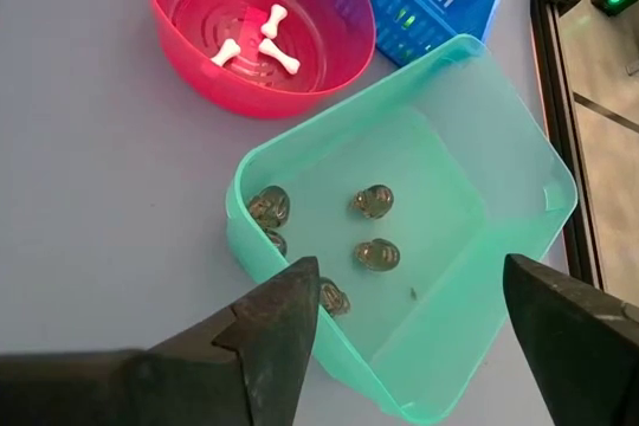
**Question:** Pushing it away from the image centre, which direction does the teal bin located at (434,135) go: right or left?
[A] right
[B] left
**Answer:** A

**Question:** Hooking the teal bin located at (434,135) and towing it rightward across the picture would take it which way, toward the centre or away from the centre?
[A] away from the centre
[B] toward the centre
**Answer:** A

